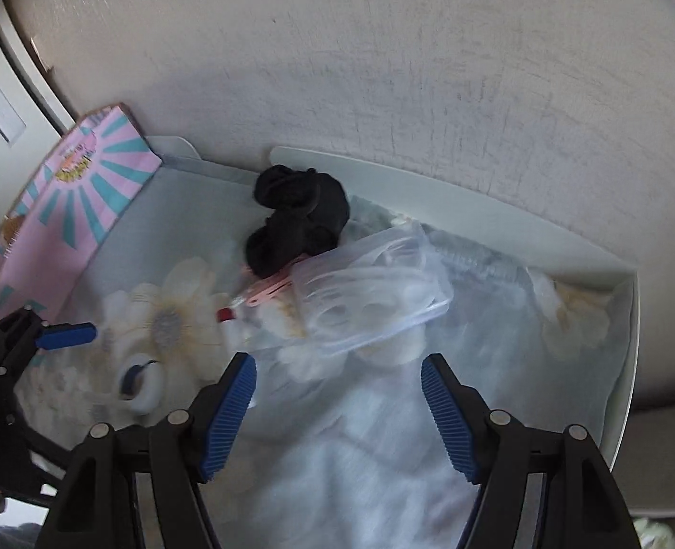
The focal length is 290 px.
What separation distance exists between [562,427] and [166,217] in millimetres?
331

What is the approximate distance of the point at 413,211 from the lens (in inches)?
6.76

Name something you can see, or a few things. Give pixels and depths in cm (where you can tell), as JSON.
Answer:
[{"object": "clamp", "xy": [144, 385], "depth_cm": 15.1}, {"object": "clear bag", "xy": [375, 292]}]

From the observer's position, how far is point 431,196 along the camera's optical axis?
0.516 ft

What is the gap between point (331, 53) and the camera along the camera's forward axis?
112mm

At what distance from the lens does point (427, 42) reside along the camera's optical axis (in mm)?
87

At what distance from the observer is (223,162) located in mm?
242

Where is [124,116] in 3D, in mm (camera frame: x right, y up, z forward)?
(-227, 171, 216)

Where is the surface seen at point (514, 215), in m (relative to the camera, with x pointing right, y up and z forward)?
(0.095, 0.032, 0.134)

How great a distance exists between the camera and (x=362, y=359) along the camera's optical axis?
0.492 ft

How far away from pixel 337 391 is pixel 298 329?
4.3 centimetres

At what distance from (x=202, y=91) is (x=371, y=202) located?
15.3 centimetres

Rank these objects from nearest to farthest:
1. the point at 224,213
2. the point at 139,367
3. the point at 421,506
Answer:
the point at 421,506 → the point at 139,367 → the point at 224,213

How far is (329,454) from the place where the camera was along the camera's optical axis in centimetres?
12.8

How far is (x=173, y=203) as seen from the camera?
24.0 cm

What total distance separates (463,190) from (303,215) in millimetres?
87

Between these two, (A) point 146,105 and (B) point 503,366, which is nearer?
(B) point 503,366

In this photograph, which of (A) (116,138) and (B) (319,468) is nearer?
(B) (319,468)
